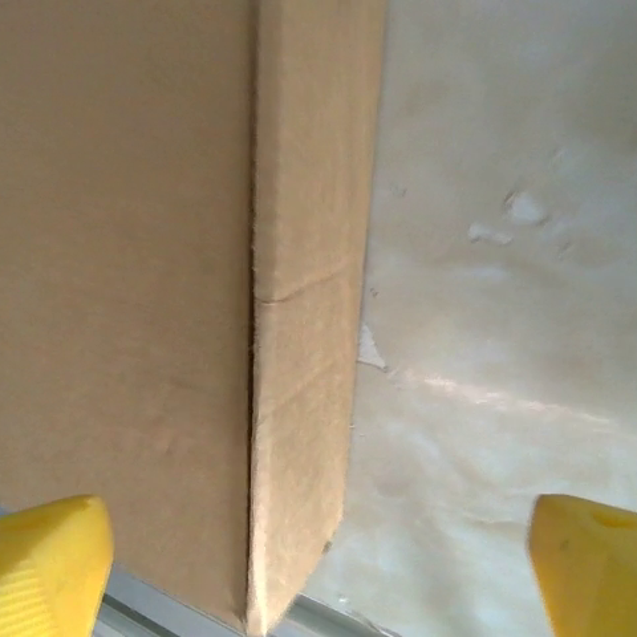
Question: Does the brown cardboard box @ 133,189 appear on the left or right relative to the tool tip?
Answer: Left.

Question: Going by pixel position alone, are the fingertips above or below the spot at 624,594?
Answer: Above.

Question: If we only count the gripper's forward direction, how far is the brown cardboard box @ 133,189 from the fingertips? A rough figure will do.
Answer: 4 cm.

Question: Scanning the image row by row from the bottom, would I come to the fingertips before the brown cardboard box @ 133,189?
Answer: Yes.

